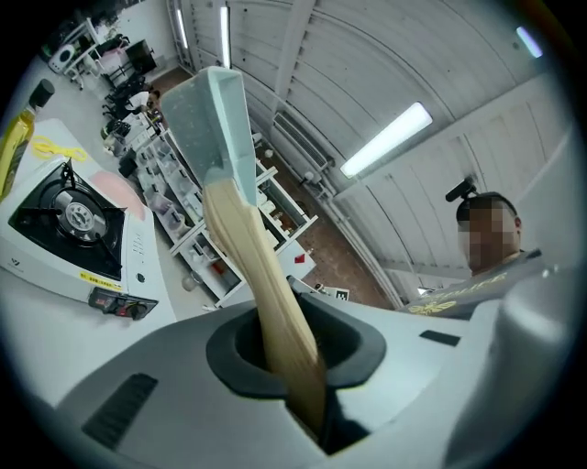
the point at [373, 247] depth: 3.04 meters
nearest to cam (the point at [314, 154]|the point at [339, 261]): the point at [314, 154]
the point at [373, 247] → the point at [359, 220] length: 0.86 meters
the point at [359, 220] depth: 2.80 meters
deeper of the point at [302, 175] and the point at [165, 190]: the point at [302, 175]
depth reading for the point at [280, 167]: 2.75 meters
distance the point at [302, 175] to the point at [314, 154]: 0.61 meters
